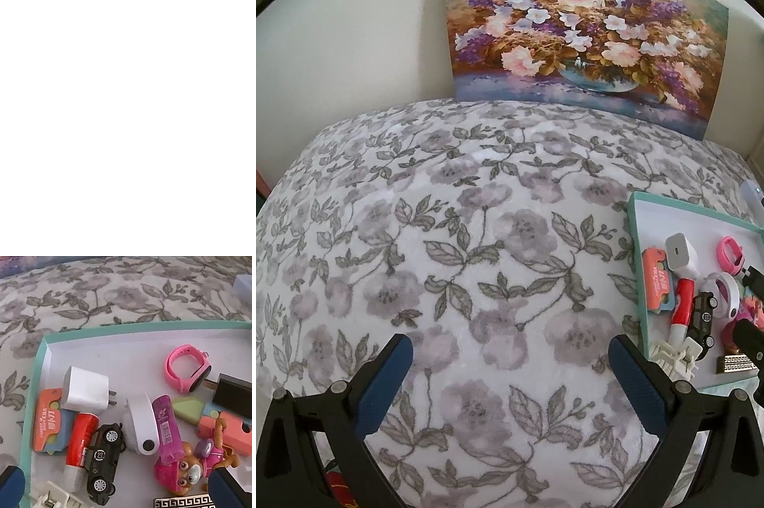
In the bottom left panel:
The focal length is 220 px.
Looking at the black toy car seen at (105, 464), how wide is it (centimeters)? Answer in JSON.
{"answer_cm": 3}
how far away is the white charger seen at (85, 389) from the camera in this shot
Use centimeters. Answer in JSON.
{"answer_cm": 21}
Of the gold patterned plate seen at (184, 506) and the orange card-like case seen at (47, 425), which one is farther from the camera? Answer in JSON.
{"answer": "orange card-like case"}
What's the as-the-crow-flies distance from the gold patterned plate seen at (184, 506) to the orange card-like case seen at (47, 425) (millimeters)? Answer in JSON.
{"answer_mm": 151}
